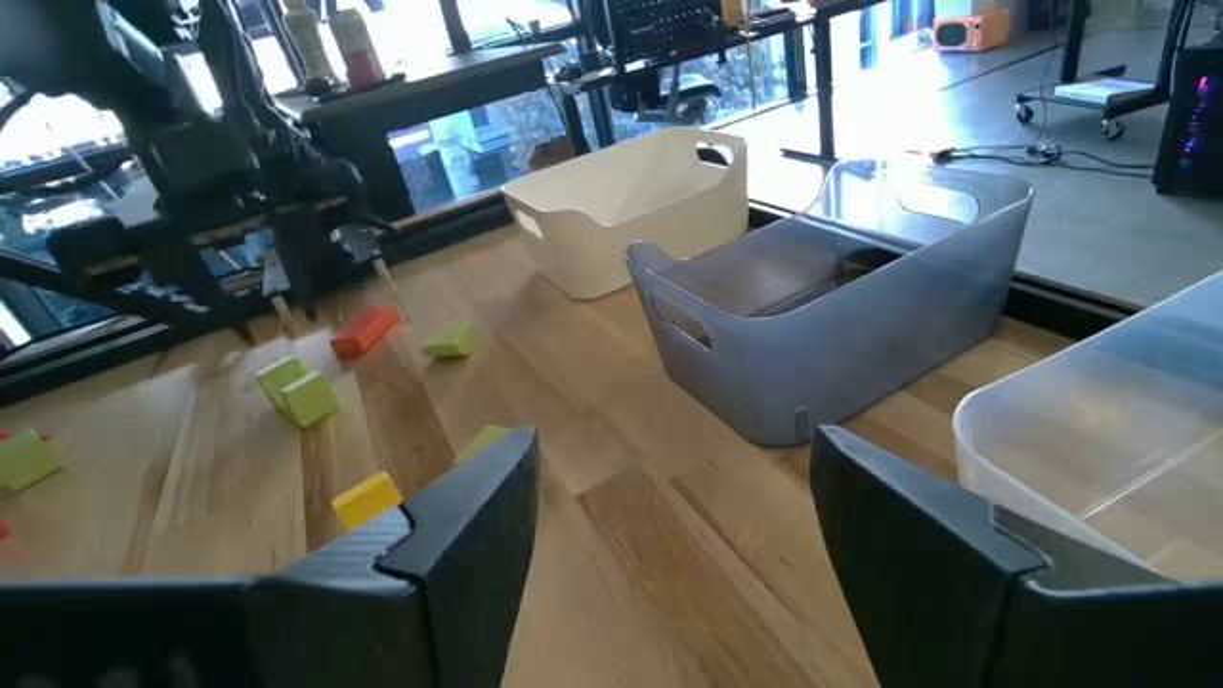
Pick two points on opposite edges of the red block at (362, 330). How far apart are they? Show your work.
True span ≈ 6.3 cm
Endpoints: (337, 355), (391, 305)
Span in pixels = √((391 − 337)² + (355 − 305)²) = 74 px
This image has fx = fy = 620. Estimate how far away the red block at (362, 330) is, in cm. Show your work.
Distance = focal length × true span / span in pixels = 620 × 6.3 / 74 = 52.8 cm
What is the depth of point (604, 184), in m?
0.617
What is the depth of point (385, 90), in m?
1.010
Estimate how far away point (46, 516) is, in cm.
40.3
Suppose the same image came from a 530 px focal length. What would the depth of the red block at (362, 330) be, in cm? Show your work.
Distance = focal length × true span / span in pixels = 530 × 6.3 / 74 = 45.1 cm
